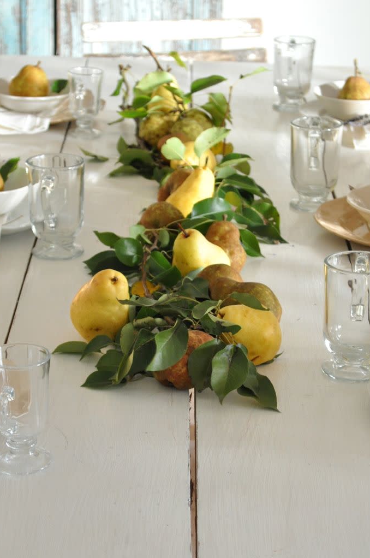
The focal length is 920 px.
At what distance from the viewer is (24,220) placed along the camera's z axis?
4.60 feet

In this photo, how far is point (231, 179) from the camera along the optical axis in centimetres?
147

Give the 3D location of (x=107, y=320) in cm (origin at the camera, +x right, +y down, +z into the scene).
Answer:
(-9, 5, 101)

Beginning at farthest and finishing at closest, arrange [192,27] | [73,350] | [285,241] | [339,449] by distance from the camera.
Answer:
[192,27], [285,241], [73,350], [339,449]

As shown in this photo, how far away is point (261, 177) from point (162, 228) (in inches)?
20.7

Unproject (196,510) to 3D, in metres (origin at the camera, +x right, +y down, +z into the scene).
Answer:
(0.01, 0.20, 0.78)

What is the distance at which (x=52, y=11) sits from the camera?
3358 mm

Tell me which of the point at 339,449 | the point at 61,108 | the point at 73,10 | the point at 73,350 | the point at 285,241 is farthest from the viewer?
the point at 73,10

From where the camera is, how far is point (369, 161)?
1.76m

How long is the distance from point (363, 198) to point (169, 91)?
0.55 meters

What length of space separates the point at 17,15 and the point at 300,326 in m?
2.54

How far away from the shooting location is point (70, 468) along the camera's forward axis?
83cm

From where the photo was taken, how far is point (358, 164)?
175cm

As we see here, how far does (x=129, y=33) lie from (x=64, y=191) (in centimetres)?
143

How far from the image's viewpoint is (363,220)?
1429mm

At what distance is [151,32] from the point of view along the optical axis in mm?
2624

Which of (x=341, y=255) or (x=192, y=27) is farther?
(x=192, y=27)

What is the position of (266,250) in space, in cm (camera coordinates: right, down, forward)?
(12, -4, 136)

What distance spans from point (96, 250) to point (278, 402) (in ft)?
1.61

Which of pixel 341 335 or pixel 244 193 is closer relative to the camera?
pixel 341 335

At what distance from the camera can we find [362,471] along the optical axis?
0.83 m

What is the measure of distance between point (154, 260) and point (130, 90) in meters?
1.10

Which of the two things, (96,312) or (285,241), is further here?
(285,241)
